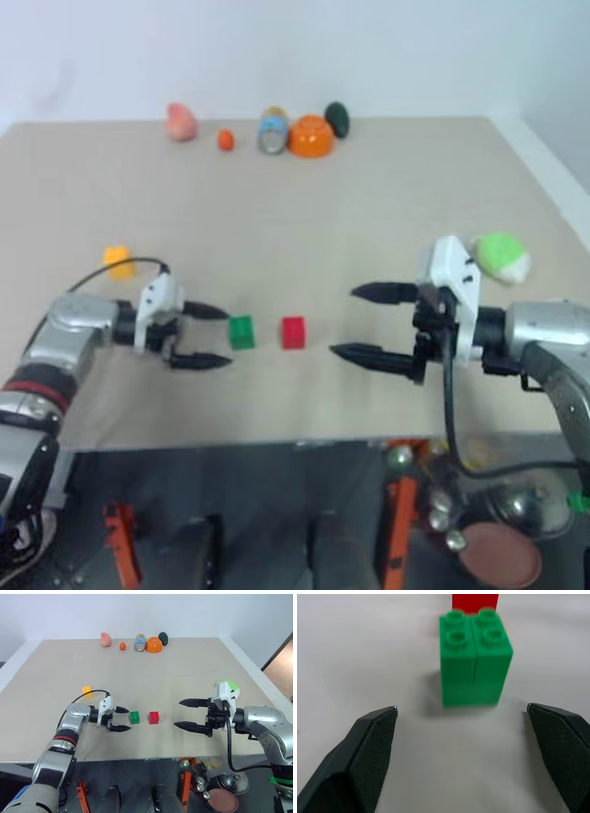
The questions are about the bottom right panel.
the green cube @ x=472, y=667 distance to camera (cm): 8.1
point x=481, y=775 camera range (cm): 8.1
distance between the green cube @ x=472, y=667 and the red cube @ x=475, y=598 (cm): 6.9
range to point x=360, y=809 (cm): 6.2
sensor-to-red cube @ x=475, y=598 distance (cm): 12.3
point x=505, y=716 z-depth (cm): 9.9
